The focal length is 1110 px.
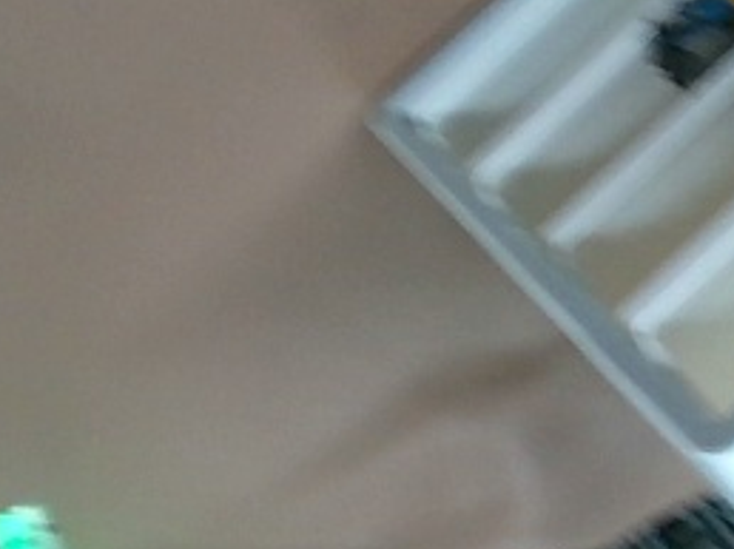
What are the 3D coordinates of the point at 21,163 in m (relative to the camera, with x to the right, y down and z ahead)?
(-0.161, -0.052, 0.523)

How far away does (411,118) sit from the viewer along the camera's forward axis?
569 millimetres

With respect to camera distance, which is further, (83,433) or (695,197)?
(83,433)

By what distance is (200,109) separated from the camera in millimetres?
544

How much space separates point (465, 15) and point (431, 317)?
196mm

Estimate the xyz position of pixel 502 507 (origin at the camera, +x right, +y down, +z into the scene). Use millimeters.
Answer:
(101, 173, 819)

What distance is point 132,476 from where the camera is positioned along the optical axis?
65.9cm

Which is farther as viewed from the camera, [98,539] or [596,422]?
[596,422]

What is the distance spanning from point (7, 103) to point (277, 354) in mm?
221

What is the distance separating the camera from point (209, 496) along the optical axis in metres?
0.69

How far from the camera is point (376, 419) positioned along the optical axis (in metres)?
0.71

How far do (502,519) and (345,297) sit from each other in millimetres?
274

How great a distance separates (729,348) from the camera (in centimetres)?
39.3

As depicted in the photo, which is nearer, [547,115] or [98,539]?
[547,115]

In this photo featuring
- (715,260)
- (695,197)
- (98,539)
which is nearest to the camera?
(715,260)

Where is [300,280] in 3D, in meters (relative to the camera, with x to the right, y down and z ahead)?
(-0.037, 0.003, 0.627)

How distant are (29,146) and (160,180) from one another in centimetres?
6.6

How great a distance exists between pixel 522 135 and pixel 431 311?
191 millimetres

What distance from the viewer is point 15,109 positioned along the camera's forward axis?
507mm

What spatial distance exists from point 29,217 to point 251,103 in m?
0.12

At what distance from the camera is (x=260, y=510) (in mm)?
718

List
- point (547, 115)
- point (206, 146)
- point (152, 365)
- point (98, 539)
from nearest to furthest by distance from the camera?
point (547, 115) < point (206, 146) < point (152, 365) < point (98, 539)

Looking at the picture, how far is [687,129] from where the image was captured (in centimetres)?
45.6
